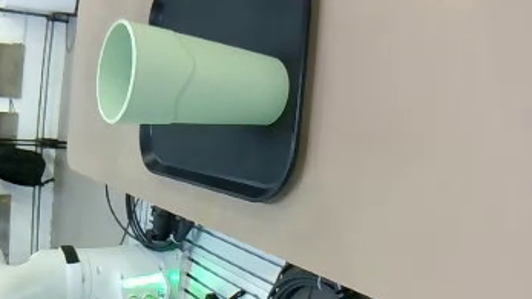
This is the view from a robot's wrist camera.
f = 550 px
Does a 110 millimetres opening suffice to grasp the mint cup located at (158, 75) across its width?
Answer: yep
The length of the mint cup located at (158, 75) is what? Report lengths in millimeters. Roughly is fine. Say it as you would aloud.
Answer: one hundred seventy-two millimetres
